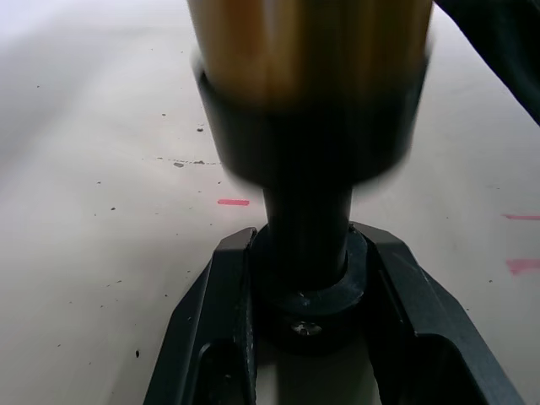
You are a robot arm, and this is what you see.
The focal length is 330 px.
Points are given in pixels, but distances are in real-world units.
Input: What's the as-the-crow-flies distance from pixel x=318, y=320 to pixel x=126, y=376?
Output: 0.049 m
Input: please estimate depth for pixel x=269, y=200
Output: 0.061 m
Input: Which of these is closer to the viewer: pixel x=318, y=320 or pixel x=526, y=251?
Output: pixel x=318, y=320
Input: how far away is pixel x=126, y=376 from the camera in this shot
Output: 0.078 m
